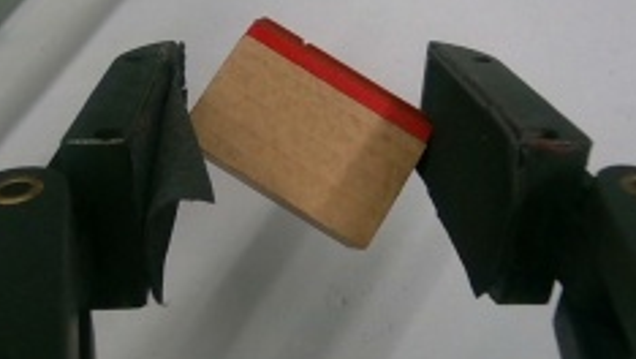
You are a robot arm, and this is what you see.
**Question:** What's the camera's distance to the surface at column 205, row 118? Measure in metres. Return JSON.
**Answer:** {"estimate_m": 0.085}

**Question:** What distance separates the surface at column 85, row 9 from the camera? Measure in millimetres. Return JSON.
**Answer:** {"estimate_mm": 148}

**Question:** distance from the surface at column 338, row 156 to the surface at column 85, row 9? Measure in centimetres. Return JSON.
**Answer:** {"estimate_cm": 9.7}

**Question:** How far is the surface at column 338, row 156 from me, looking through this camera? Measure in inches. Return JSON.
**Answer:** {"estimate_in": 3.4}

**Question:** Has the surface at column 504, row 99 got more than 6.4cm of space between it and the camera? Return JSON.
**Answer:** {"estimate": true}

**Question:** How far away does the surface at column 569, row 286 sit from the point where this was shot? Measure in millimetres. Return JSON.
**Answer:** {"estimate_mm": 81}

